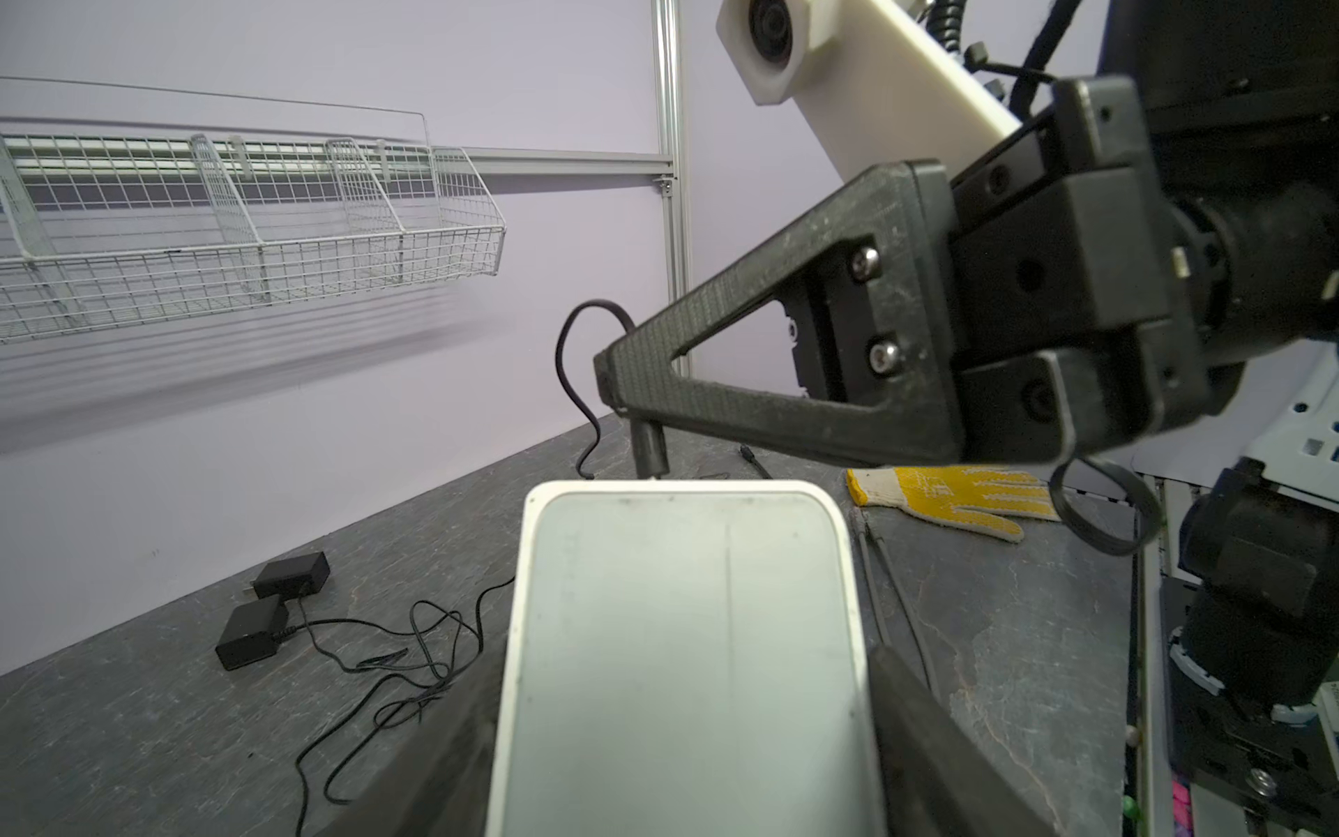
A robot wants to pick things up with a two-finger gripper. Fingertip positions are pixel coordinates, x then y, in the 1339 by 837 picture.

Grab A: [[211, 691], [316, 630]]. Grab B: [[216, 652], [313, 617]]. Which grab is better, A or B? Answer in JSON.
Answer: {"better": "B", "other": "slips"}

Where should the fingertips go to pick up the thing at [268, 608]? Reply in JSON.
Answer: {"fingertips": [[204, 668], [306, 614]]}

